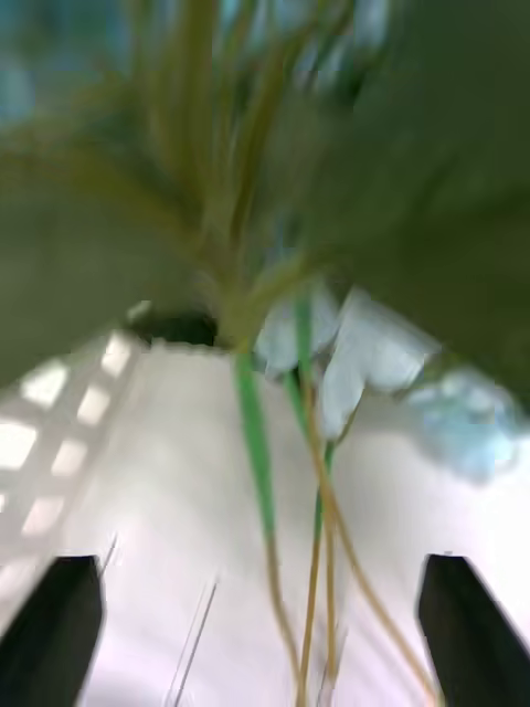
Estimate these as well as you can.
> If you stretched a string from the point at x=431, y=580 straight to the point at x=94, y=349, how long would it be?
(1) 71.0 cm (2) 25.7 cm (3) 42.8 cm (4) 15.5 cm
4
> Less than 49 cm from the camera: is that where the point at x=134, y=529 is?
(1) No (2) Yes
2
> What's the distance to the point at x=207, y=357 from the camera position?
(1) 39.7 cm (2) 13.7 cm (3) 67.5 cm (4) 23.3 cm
4
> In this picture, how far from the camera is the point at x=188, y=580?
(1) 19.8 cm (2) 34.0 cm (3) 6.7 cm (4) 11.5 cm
1
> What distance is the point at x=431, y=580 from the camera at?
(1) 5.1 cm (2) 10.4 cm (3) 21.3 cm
2
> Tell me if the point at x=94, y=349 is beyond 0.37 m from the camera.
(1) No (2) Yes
1
